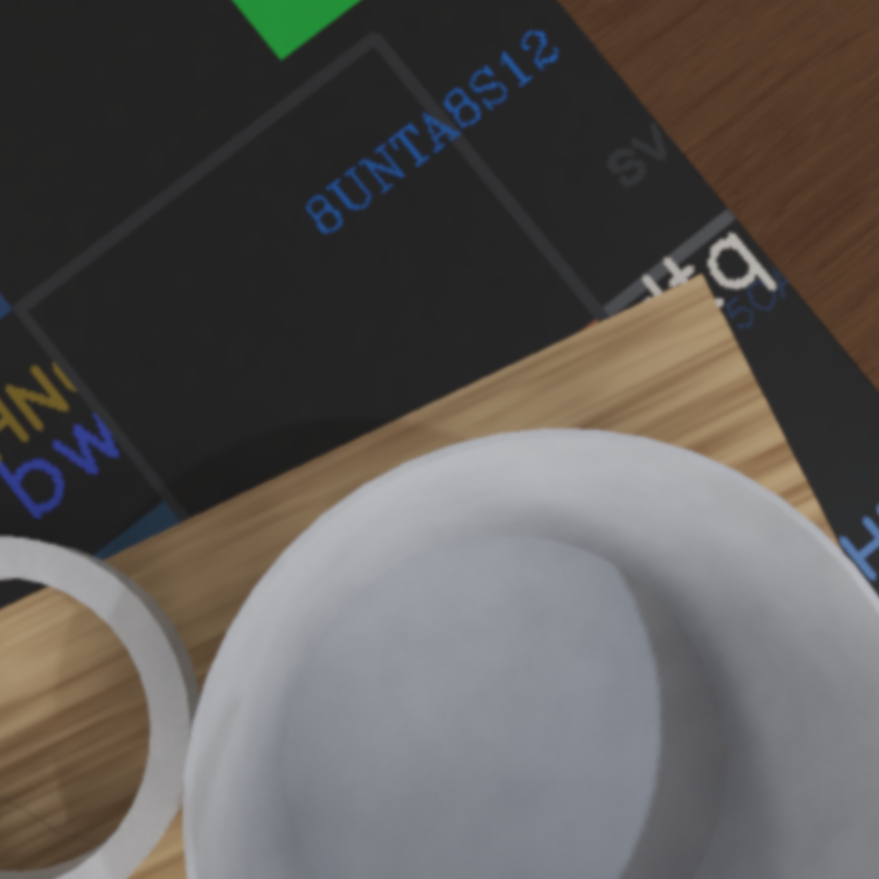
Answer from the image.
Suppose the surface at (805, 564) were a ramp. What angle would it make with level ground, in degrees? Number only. 81
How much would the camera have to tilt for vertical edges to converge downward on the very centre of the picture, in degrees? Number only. 10
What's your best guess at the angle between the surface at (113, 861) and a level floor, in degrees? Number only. 0
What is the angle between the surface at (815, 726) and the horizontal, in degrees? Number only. 79
